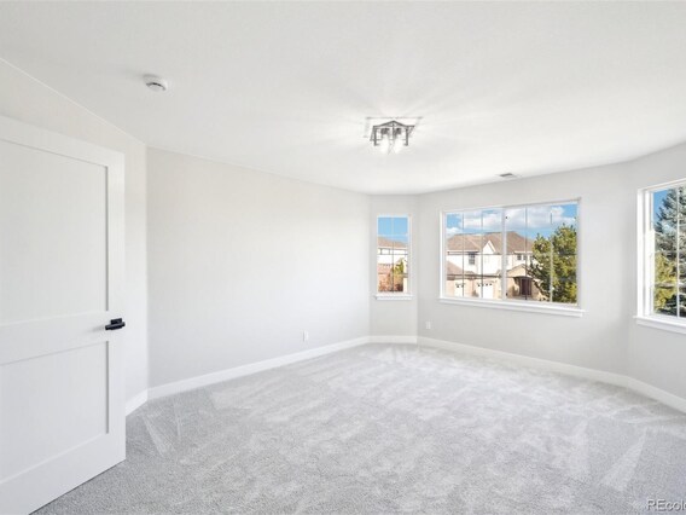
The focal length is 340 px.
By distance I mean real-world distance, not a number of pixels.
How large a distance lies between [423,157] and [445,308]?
2756 mm

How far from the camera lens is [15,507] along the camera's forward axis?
1872mm

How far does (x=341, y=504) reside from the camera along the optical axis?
6.62ft

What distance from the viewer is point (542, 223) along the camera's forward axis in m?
4.70

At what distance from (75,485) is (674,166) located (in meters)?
5.62

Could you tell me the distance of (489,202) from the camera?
512 centimetres

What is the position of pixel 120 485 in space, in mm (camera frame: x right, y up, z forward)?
(-1420, -1449, 2167)

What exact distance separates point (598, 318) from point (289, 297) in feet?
12.6

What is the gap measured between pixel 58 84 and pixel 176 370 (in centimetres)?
274

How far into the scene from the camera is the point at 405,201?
5903 millimetres

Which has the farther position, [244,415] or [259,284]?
[259,284]

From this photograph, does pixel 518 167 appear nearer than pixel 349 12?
No

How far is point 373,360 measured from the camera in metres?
4.82

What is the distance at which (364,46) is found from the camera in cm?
179

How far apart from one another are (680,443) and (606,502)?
125 cm

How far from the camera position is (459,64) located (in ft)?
6.40

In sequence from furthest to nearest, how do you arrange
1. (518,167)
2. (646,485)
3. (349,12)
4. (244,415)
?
(518,167)
(244,415)
(646,485)
(349,12)

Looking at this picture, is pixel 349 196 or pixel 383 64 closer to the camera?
pixel 383 64

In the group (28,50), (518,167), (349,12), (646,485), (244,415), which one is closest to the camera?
(349,12)

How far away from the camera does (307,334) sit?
494 cm

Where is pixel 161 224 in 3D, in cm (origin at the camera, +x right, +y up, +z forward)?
(-188, 34, 352)

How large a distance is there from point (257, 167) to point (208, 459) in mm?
3117

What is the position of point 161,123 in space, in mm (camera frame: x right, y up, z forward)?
(-1526, 1119, 2858)
